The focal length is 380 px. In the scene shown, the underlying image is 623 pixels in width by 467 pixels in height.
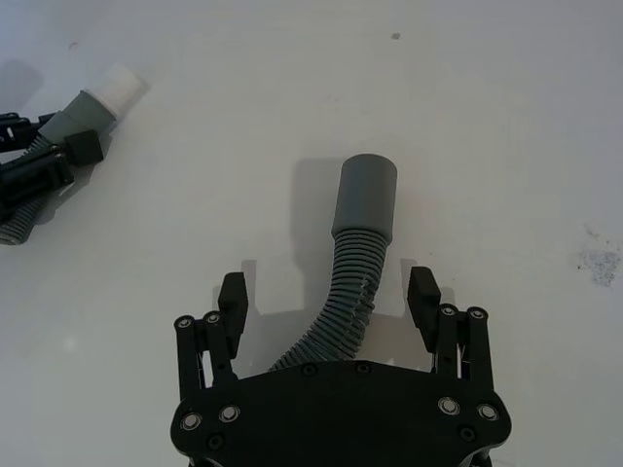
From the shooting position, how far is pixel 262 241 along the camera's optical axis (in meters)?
0.198

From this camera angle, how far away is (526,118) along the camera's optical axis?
195 mm

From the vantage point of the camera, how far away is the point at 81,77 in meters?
0.266

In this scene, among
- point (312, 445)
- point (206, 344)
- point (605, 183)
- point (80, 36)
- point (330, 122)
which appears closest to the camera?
point (312, 445)

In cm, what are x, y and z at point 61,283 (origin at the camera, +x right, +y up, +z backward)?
(-14.0, -2.8, -21.1)

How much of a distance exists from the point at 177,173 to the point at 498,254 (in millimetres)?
177

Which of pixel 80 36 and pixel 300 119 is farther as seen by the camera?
pixel 80 36

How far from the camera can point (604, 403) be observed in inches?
5.83

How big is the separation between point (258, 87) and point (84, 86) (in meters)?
0.129

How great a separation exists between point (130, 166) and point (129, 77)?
0.069 m

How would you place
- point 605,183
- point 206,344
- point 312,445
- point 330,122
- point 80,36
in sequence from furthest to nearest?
point 80,36 > point 330,122 > point 605,183 > point 206,344 > point 312,445

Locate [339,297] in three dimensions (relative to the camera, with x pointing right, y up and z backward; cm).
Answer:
(1.1, -2.7, -16.0)

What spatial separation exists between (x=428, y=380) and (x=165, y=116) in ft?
0.705

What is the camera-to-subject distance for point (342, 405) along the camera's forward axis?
10.5 cm

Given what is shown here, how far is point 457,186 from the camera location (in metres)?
0.189

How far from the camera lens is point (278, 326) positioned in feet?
0.595

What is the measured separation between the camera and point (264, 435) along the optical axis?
97 millimetres

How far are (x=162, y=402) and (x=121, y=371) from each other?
2.8cm

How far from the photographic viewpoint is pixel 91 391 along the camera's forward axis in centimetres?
18.7

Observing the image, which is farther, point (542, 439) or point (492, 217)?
point (492, 217)

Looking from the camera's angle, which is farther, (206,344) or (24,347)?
(24,347)

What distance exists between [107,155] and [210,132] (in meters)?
0.068

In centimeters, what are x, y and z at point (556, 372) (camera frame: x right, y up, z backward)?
(9.9, -5.7, -15.5)
